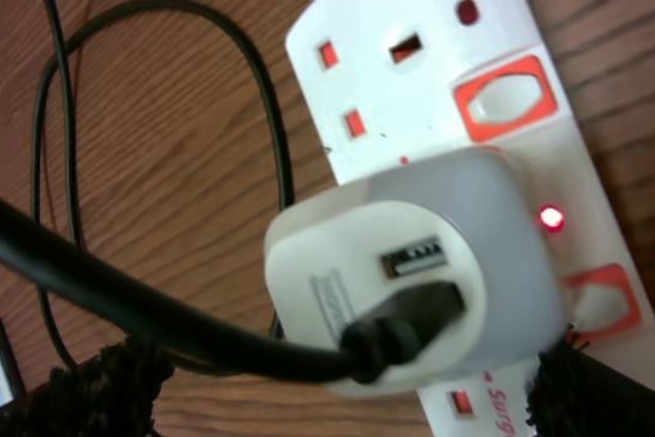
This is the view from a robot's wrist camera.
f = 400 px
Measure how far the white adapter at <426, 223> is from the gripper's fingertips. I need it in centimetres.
About 4.2 cm.

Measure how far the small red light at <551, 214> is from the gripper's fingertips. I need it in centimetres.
About 6.0 cm.

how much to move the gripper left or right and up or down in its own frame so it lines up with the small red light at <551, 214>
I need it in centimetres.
4.8 cm right; 3.2 cm up.

